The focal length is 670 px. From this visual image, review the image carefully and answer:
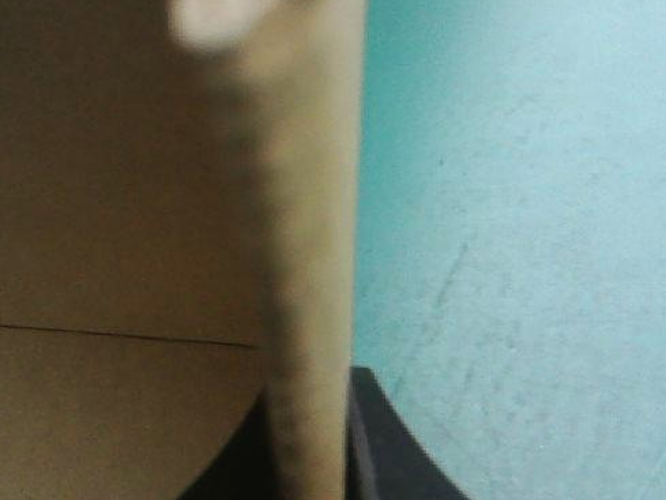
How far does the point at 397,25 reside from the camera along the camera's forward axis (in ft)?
0.990

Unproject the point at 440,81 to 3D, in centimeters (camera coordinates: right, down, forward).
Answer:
(4.5, -7.1, 28.2)

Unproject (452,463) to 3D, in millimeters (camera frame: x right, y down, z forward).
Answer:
(36, 64, 204)

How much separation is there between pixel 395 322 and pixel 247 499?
154 mm

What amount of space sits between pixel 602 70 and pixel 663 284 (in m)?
0.097

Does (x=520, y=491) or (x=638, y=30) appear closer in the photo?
(x=520, y=491)

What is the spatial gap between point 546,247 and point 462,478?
0.085 metres

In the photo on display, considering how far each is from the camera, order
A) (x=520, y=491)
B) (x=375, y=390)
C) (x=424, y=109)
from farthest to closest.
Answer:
(x=424, y=109)
(x=520, y=491)
(x=375, y=390)

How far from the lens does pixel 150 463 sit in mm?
199

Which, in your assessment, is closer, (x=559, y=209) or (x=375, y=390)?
(x=375, y=390)

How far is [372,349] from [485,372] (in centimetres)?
3.7

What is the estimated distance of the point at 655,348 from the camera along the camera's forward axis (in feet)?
0.710

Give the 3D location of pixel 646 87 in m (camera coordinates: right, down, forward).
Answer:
(0.123, -0.064, 0.270)

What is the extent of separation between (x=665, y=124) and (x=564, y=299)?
87 mm

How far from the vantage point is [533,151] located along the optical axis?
0.849ft

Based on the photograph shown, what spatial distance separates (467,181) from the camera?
255 mm

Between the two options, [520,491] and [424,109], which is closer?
[520,491]

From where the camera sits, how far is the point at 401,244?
9.58 inches

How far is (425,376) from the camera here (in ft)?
0.715

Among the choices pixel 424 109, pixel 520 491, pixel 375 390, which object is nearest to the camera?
pixel 375 390

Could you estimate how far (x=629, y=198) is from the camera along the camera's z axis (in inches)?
9.64

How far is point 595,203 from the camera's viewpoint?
245 millimetres

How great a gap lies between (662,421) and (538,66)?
0.487 feet
